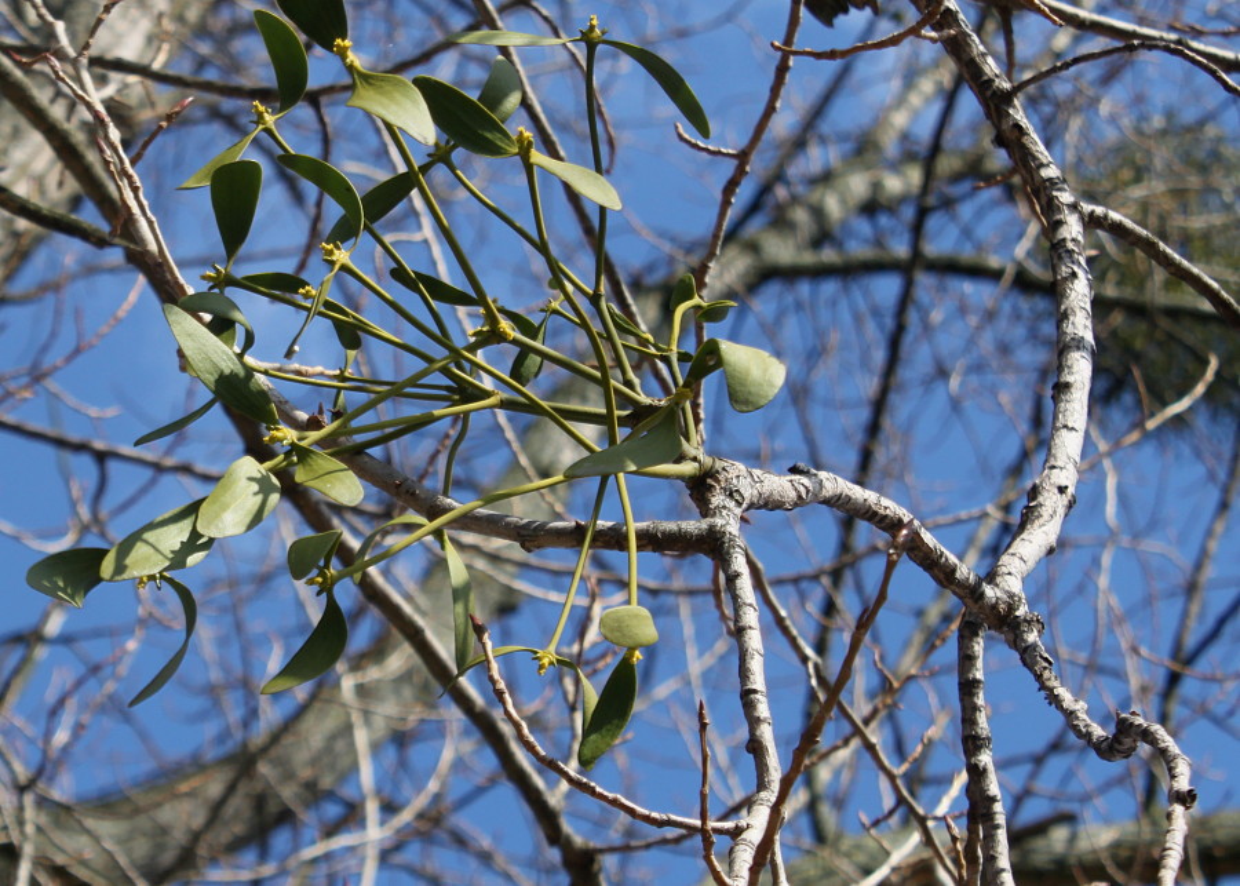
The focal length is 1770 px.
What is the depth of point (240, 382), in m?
0.56
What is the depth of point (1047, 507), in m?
0.65
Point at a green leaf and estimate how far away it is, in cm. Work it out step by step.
Pixel: (460, 604)
Endpoints: (445, 535), (463, 668)
Span in the image = sqrt((463 - 445)**2 + (668 - 535)**2) = 134 px
True span ~ 4.2 cm
Distance from the camera = focal length * true span / span in the image = 1770 * 4.2 / 134 = 55.5 cm
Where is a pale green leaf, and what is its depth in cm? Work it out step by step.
Pixel: (181, 649)
Endpoints: (141, 703), (189, 590)
Span in the image = sqrt((189 - 141)**2 + (703 - 590)**2) = 123 px
True span ~ 3.7 cm
Distance from the camera = focal length * true span / span in the image = 1770 * 3.7 / 123 = 53.2 cm
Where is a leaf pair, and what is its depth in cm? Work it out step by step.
Pixel: (630, 50)
Endpoints: (456, 36), (704, 110)
Span in the image = sqrt((704 - 456)**2 + (110 - 36)**2) = 259 px
True span ~ 8.7 cm
Distance from the camera = focal length * true span / span in the image = 1770 * 8.7 / 259 = 59.5 cm
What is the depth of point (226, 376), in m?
0.55
